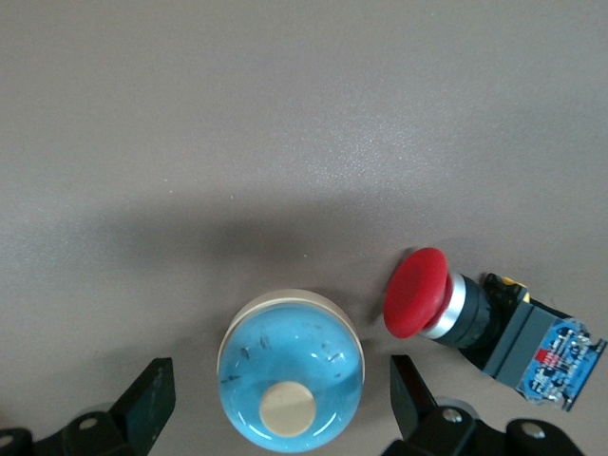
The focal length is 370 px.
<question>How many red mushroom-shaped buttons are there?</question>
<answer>Just one.</answer>
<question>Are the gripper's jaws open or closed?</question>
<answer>The gripper's jaws are open, with a wide gap between them.</answer>
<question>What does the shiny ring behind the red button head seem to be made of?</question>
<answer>Silver-coloured metal.</answer>
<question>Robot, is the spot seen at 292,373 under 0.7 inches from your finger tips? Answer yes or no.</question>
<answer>no</answer>
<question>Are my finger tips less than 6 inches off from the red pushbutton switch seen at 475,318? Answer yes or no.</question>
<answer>yes</answer>
